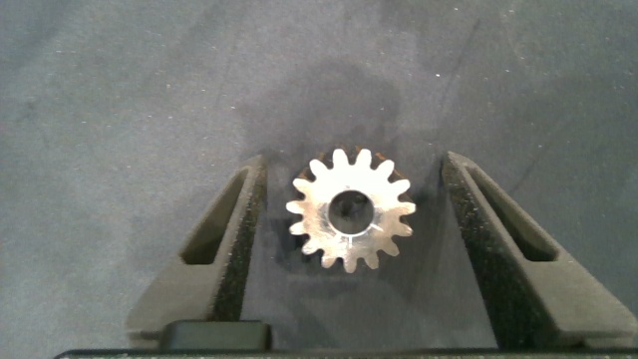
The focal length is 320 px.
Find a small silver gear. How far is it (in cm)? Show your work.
Pixel: (353, 179)
Edges: (341, 150), (359, 257)
Size in pixels = √((359 − 341)² + (257 − 150)²) = 109 px
Real size ≈ 3.5 cm
Depth = focal length × real size ÷ size in pixels = 320 × 3.5 ÷ 109 = 10.3 cm
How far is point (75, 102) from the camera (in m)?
0.129
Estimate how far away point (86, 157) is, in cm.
13.3
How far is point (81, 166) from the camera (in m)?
0.134
